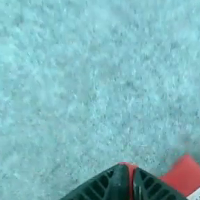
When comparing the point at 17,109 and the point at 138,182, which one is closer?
the point at 138,182

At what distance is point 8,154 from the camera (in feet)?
0.592

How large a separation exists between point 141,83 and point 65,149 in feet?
0.184

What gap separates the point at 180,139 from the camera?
0.567 ft

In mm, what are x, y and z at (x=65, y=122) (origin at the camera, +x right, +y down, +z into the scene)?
(-19, 13, 181)

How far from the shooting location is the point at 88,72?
184mm

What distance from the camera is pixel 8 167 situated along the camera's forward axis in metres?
0.179

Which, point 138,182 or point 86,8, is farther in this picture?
point 86,8

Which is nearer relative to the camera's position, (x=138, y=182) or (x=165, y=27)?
(x=138, y=182)

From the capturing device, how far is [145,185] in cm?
12.0

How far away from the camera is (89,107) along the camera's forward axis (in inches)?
7.12

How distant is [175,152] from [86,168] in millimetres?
50

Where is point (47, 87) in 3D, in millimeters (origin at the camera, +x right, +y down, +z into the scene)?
(-29, -7, 185)

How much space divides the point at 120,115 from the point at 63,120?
0.032 metres

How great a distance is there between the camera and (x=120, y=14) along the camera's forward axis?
18.8 cm

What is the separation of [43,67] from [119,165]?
0.266 ft

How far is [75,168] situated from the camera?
0.176 meters

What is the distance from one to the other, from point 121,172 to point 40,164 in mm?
66

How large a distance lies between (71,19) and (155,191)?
0.376ft

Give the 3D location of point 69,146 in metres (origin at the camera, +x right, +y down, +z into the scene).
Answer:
(-0.016, 0.026, 0.178)

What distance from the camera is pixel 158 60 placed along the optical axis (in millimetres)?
181
